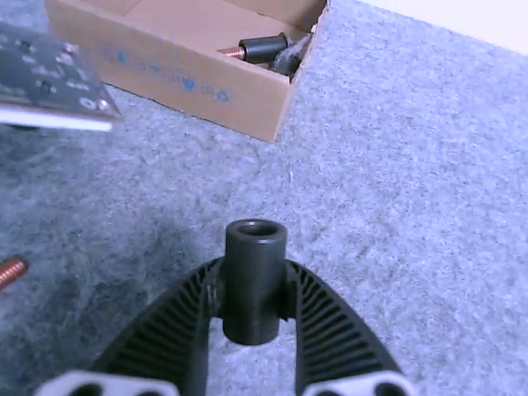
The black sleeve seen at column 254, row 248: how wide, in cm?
1.8cm

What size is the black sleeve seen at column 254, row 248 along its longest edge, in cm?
4.0cm

